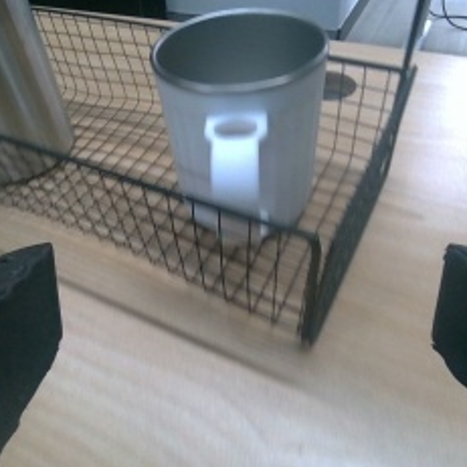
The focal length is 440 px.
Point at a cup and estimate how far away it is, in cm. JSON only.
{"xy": [239, 61], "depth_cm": 26.1}
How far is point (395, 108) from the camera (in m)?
0.23
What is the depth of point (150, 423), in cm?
19.9
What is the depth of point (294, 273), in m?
0.25
